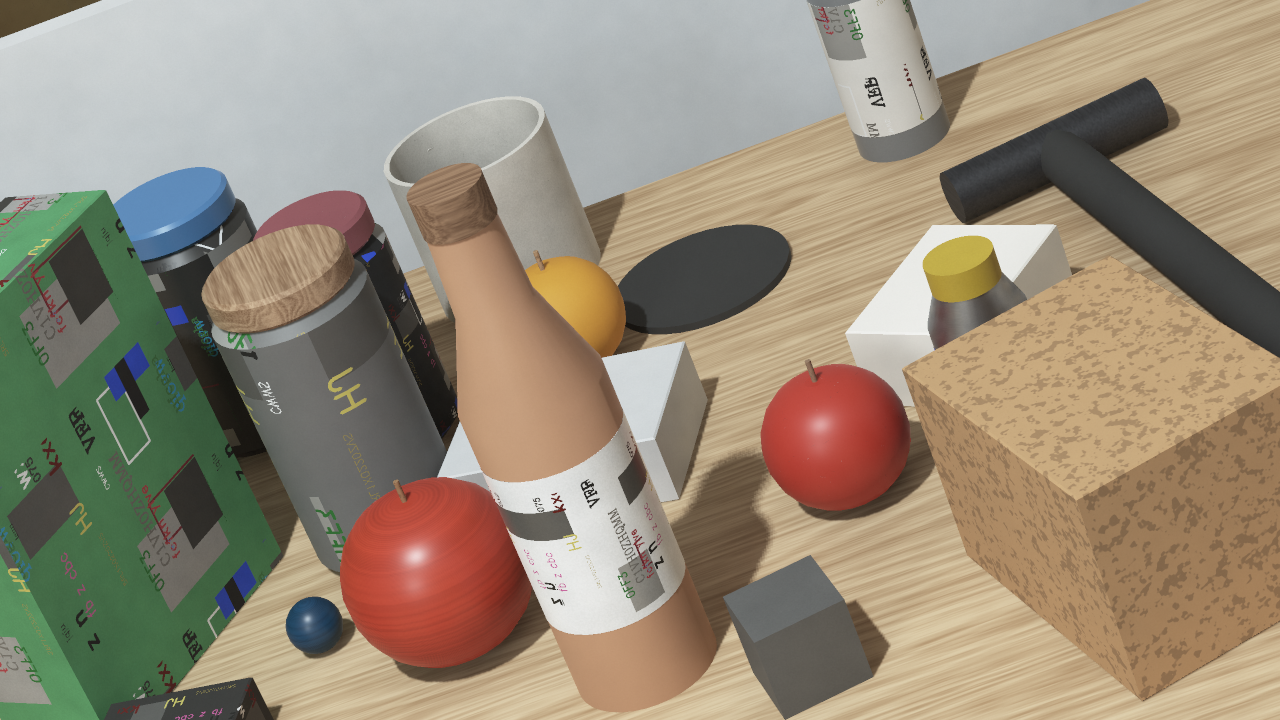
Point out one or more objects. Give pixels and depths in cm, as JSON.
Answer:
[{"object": "bottle", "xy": [562, 463], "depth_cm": 116.4}, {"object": "coaster", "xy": [704, 278], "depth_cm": 150.3}]

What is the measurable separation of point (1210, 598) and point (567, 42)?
0.813m

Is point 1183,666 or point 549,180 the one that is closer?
point 1183,666

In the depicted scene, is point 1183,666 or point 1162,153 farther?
point 1162,153

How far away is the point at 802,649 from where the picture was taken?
3.844 ft

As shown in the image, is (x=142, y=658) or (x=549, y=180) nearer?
(x=142, y=658)

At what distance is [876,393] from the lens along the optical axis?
1268 millimetres

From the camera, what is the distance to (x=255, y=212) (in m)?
1.864

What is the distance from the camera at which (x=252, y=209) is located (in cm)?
186.3

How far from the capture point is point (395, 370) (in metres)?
1.346

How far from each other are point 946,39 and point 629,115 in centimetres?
19.8

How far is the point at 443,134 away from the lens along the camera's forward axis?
62.08 inches

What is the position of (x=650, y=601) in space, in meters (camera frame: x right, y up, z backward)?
(0.004, -0.095, -1.200)

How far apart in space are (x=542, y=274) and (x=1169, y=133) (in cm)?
31.1

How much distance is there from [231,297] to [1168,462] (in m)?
0.436

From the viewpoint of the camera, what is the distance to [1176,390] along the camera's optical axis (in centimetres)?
111.0

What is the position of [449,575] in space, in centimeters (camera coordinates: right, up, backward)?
(-7.8, -8.8, -124.8)

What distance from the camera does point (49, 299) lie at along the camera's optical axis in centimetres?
129.3
